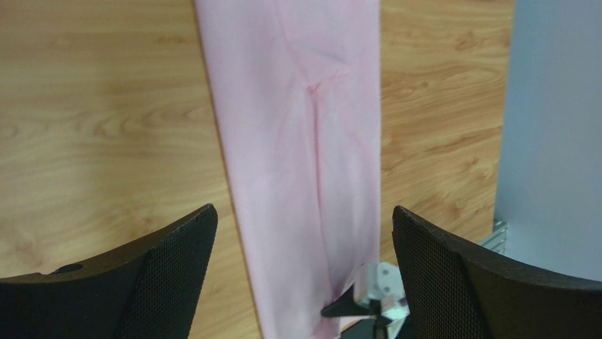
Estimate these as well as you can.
Q: Is the pink cloth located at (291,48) on the left or right of the gripper as seen in the photo?
A: My answer: left.
Q: What depth would a depth sensor at the camera report for the pink cloth? (Unit: mm)
A: Somewhere near 343 mm.
